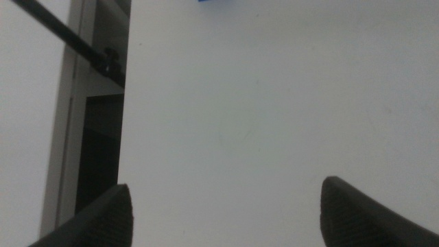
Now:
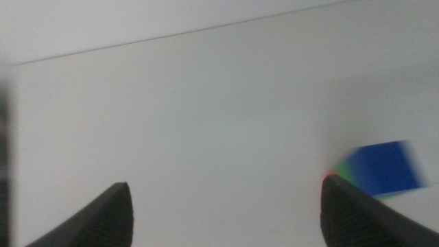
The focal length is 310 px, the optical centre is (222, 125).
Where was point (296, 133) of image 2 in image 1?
out of view
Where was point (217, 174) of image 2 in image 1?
[386, 40]
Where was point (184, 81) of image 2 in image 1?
out of view
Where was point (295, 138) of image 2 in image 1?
out of view
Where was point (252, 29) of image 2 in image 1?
out of view
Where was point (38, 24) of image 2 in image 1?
out of view
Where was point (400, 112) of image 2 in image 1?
out of view
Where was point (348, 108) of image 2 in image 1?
out of view
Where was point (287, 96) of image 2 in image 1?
out of view
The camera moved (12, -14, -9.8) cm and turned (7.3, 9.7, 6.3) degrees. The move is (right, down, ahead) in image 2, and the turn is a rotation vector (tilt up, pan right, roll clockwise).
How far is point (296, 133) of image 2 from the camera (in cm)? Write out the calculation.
Match in image 1: out of view, so can't triangulate
Depth ≈ 49.1 cm
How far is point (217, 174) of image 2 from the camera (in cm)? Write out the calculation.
Match in image 1: (386, 40)
Lens distortion: small
With the camera's turn undone = (386, 40) rotated by (-7.3, -9.7, -6.3) degrees = (313, 72)
Shift in y = 72 − 174 = -102 px
Pixels from centre = 72 − 125 = -53 px
Depth = (focal length × move down − pixels from centre × move ahead) ÷ shift = (310 × (-14) − (-53) × (-9.8)) ÷ (-102) = (-4340 − 519.4) ÷ (-102) = -4859.4 ÷ (-102) = 47.6 cm
